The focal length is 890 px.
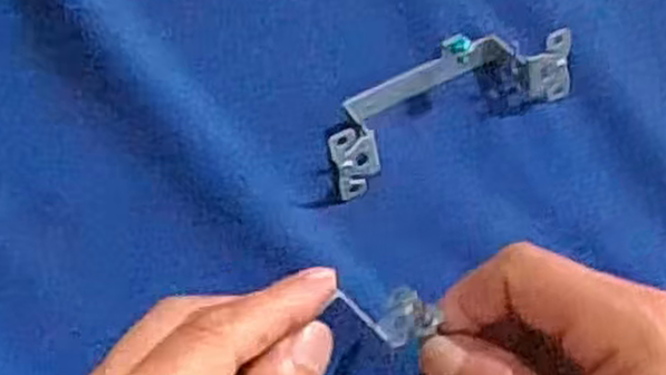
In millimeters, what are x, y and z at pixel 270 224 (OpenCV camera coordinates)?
(-24, 14, 341)

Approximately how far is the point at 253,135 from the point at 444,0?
0.101 m

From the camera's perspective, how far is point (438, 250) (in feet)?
1.118

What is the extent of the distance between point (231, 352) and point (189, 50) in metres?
0.160

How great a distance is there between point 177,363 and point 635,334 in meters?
0.123

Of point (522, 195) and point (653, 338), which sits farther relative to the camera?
point (522, 195)

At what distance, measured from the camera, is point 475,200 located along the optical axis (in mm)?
351

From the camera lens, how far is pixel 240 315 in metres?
0.250

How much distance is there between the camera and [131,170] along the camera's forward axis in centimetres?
34.9

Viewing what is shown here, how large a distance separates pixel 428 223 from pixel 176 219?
0.098 metres

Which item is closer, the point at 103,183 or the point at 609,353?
the point at 609,353

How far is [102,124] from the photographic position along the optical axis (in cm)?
35.6

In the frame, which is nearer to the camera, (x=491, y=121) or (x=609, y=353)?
(x=609, y=353)

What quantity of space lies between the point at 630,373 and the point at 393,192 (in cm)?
13.5

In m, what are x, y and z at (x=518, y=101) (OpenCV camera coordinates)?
(0.076, -0.035, 0.363)

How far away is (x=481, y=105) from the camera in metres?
0.364

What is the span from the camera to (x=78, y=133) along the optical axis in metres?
0.356

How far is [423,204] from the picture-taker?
1.139 ft

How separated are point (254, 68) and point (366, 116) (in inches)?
1.94

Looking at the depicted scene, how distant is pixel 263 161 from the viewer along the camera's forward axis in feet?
1.148

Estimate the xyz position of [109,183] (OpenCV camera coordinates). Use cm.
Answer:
(-8.7, -0.1, 34.7)
